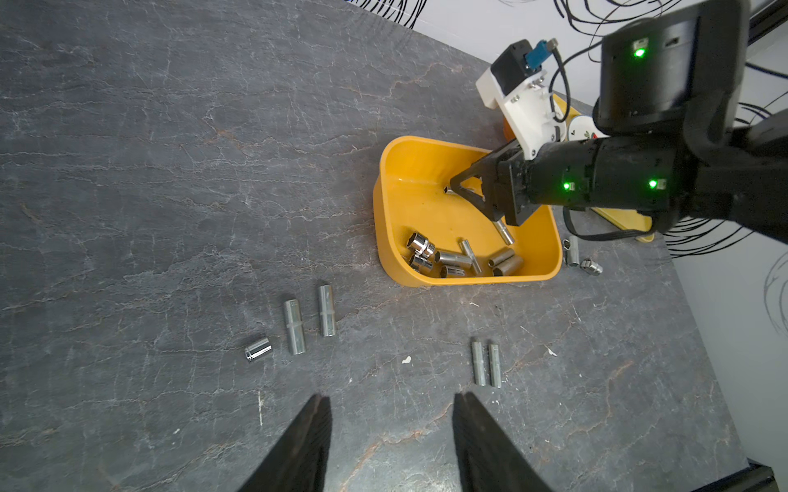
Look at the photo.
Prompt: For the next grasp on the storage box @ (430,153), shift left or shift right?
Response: The storage box @ (430,153) lies to the gripper's right.

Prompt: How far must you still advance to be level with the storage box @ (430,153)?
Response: For the fingertips to be even with the storage box @ (430,153), the arm must advance 11.6 inches.

